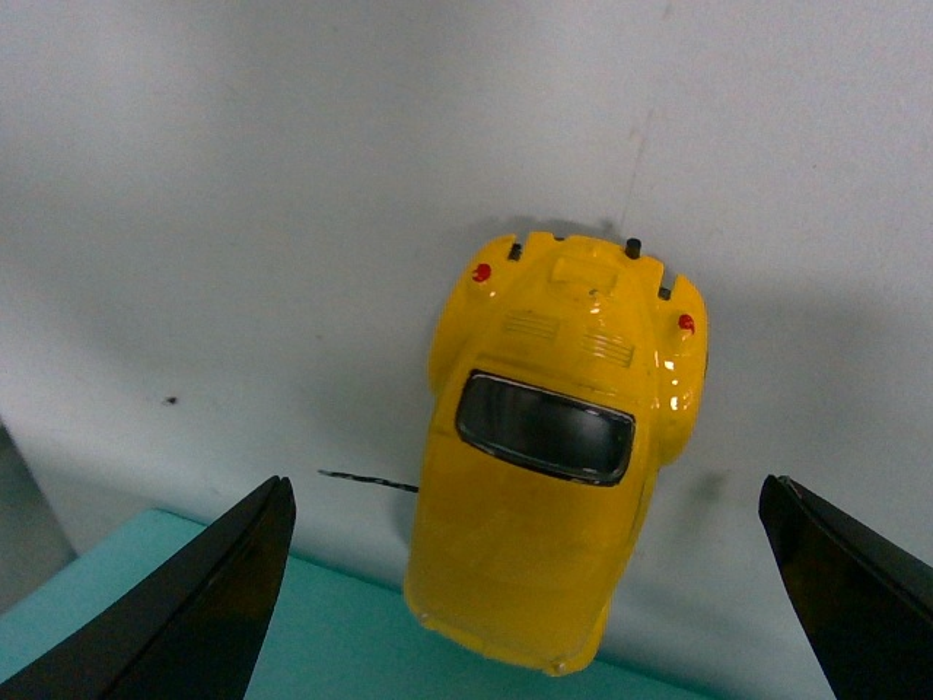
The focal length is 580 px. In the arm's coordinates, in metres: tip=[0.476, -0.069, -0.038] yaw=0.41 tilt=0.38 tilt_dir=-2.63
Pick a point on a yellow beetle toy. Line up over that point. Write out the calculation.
Yellow beetle toy: pixel (553, 483)
Going straight down, the gripper lands at: (516, 480)
Error right in the image ≈ 0.008 m
Error up in the image ≈ 0.010 m
Image right, in the arm's axes = (cos(yaw), sin(yaw)) = (cos(0.41), sin(0.41)) = (0.917, 0.399)
Image up, in the arm's axes = (-sin(yaw), cos(yaw)) = (-0.399, 0.917)
Move = error right × image right + error up × image up = 0.008 × (0.917, 0.399) + 0.010 × (-0.399, 0.917) = (0.003, 0.012) m
Target = tip + move = (0.476, -0.069) + (0.003, 0.012) = (0.479, -0.057) m
Length of the move = √(0.003² + 0.012²) = 0.012 m
Lined up before moving (within 0.02 m)? 0.012 < 0.02, so yes
